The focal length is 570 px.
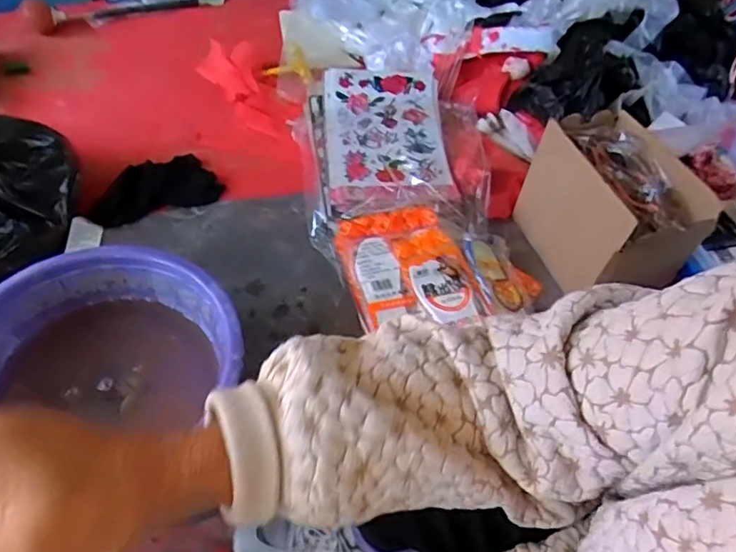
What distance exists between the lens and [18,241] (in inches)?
28.34

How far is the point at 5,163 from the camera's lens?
2.294 feet

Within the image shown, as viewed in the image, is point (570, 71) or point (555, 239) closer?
point (555, 239)

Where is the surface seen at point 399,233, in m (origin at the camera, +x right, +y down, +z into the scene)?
(0.043, -0.058, 0.783)

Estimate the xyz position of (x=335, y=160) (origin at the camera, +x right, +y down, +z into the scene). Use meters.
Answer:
(-0.049, -0.175, 0.863)

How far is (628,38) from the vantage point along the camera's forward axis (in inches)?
42.29

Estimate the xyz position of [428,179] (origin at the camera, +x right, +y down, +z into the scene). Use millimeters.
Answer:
(90, -143, 852)

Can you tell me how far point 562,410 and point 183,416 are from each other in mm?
483

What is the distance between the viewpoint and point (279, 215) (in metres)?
0.84

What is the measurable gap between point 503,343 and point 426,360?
0.137ft

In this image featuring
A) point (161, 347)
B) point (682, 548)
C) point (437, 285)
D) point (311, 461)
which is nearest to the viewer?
point (682, 548)

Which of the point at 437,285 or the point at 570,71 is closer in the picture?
the point at 437,285

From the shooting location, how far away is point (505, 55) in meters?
0.99

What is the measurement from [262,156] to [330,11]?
39.5 centimetres

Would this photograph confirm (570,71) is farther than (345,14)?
No

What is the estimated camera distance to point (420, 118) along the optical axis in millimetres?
930

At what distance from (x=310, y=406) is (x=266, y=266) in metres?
0.54

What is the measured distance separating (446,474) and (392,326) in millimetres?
92

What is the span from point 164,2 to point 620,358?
3.920 ft

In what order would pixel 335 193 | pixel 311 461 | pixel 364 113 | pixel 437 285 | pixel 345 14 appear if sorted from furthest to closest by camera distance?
1. pixel 345 14
2. pixel 364 113
3. pixel 335 193
4. pixel 437 285
5. pixel 311 461

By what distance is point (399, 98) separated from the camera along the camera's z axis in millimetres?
950

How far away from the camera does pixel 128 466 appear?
235 mm

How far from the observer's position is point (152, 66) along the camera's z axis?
3.460ft
